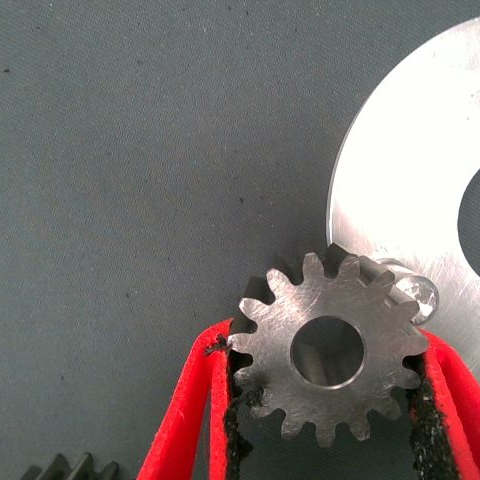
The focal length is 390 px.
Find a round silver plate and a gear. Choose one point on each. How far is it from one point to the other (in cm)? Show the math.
Round silver plate: pixel (441, 115), depth ≈ 13.0 cm
Gear: pixel (314, 367), depth ≈ 8.5 cm
Offset in the image plane ≈ 8.4 cm
Depth offset = 13.0 - 8.5 = 4.5 cm
Distance = sqrt(offset in the image plane^2 + depth offset^2) = sqrt(8.4^2 + 4.5^2) = 9.5 cm
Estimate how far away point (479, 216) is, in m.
0.140
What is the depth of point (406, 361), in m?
0.084
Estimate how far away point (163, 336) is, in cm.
13.9
